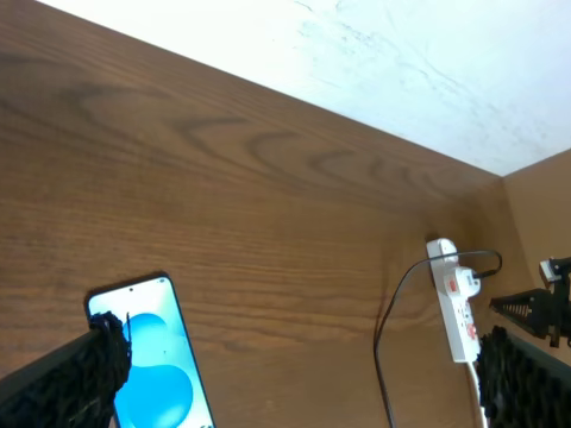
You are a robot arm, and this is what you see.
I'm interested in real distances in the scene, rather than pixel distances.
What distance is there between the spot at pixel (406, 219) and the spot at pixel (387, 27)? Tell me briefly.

About 0.319 meters, straight-line.

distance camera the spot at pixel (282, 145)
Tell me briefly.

About 0.536 meters.

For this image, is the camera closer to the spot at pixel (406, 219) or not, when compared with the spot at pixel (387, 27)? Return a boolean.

False

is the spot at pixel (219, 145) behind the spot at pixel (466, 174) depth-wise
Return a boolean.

False

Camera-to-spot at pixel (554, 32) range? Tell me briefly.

0.508 meters or so.

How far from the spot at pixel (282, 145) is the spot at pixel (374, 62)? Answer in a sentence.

That's roughly 0.173 meters.

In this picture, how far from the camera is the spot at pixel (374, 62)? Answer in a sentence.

It's about 0.532 meters away.

